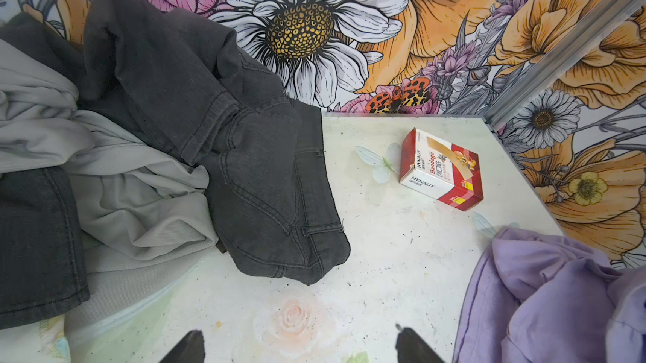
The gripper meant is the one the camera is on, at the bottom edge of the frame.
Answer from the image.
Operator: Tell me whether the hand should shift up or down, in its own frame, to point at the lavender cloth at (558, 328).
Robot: down
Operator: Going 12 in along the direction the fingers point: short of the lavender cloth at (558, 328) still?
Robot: No.
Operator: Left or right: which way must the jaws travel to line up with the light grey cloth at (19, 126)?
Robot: left
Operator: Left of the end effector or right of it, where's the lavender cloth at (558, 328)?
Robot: right
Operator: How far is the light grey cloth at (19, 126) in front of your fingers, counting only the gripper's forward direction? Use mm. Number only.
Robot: 153
